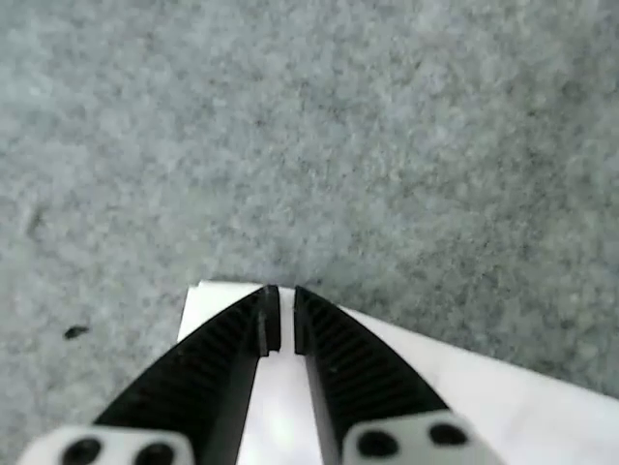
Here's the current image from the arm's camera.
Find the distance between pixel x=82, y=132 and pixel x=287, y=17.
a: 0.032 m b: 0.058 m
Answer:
b
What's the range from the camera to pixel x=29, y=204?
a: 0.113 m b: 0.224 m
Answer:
a
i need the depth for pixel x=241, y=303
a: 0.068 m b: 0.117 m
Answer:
b
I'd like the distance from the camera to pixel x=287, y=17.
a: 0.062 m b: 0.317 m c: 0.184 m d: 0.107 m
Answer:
d
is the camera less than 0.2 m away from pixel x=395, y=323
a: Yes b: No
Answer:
a
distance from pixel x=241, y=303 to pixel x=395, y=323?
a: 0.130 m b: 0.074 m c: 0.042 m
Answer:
c
